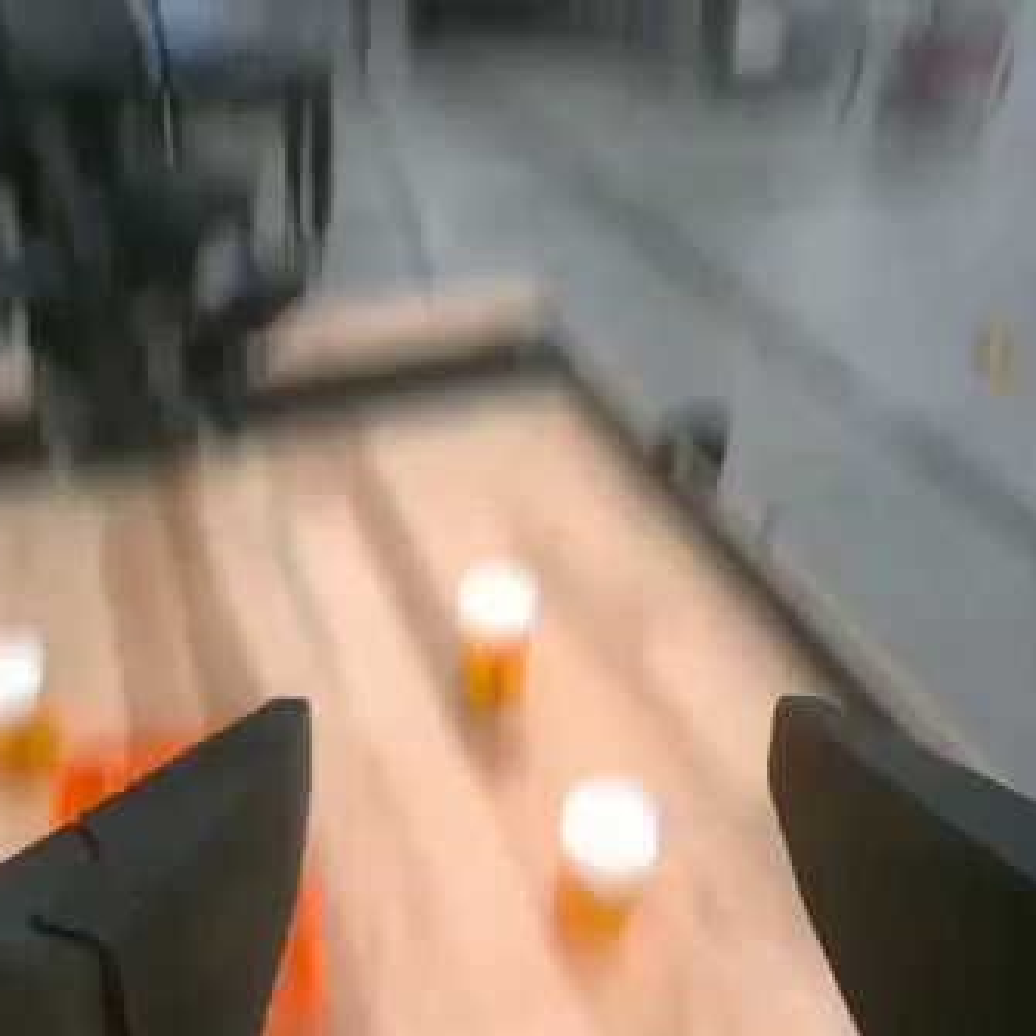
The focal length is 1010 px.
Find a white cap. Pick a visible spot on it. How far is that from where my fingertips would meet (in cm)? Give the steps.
Where the fingertips would meet: at (544, 733), depth ≈ 10.9 cm
White cap: at (607, 805), depth ≈ 46.1 cm
Ahead = object depth − fingertip depth = 46.1 − 10.9 = 35.2 cm
Right of the fingertips ≈ 6.3 cm
Down from the fingertips ≈ 9.3 cm
Total distance = √(ahead² + right² + down²) = √(35.2² + 6.3² + 9.3²) = 36.9 cm
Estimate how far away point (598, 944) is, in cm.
48.0
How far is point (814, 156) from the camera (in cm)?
385.6
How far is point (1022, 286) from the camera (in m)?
3.085
